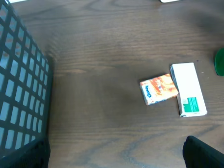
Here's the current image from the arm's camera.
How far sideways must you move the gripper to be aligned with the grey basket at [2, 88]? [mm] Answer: From here, 164 millimeters left.
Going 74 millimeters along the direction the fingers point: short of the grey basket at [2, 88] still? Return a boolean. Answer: true
